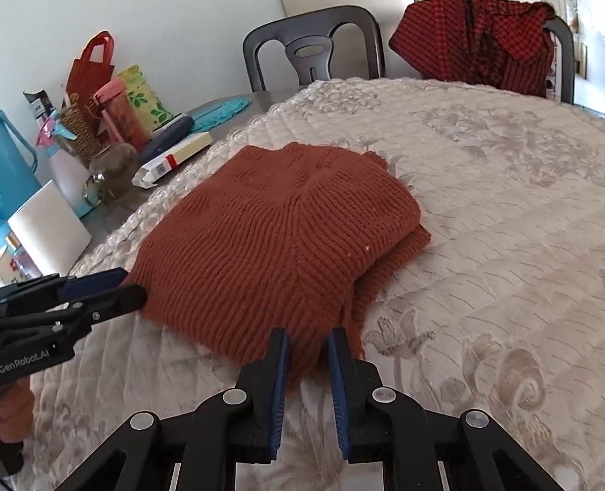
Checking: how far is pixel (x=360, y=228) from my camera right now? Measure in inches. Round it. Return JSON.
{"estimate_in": 6}
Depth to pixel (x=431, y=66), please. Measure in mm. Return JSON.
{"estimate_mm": 604}
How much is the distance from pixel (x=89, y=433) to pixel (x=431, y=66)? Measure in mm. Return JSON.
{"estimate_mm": 864}
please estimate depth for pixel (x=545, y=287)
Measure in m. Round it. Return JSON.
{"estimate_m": 0.14}
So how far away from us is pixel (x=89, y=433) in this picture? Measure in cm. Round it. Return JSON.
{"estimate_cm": 14}
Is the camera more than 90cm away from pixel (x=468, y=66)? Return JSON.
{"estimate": false}
